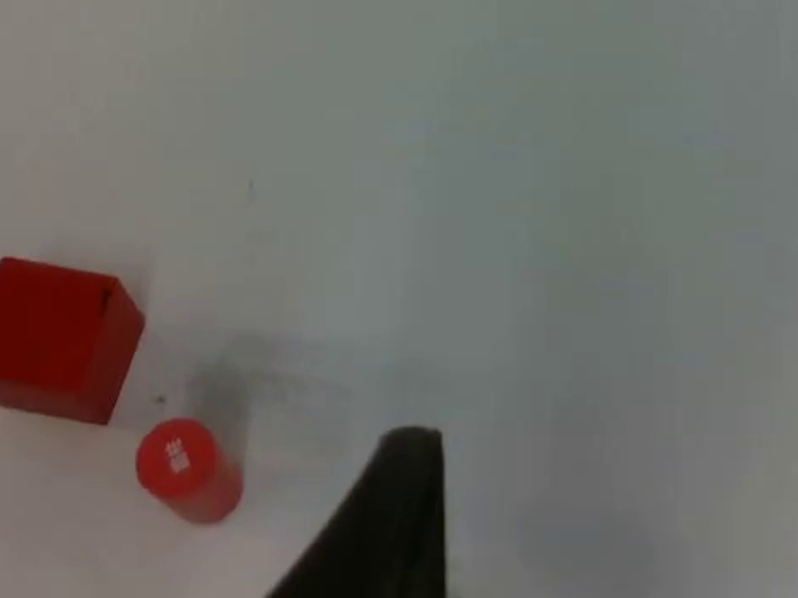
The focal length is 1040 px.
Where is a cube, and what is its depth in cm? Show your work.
Location: (50, 342)
Edge pixels: (28, 410), (76, 268)
Size in pixels = sqrt((76 - 28)^2 + (410 - 268)^2) = 150 px
Physical size ≈ 6.3 cm
Depth = focal length * physical size / size in pixels = 1040 * 6.3 / 150 = 43.7 cm
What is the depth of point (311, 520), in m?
0.430
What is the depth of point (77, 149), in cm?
50.4
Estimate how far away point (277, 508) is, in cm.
43.2
